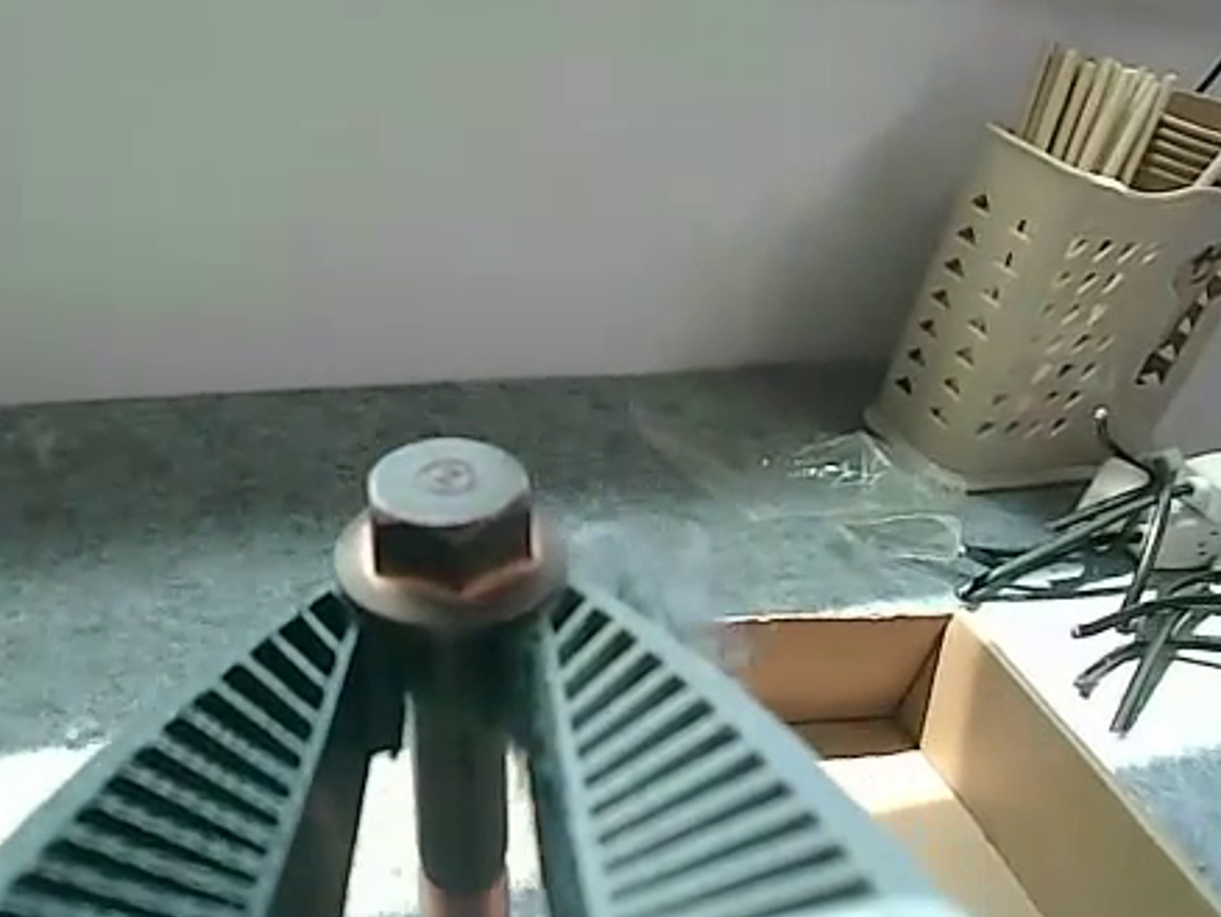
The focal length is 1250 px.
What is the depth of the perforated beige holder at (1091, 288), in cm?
58.7
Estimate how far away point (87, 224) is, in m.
0.464
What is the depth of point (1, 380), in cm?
48.4
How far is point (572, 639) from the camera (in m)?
0.114
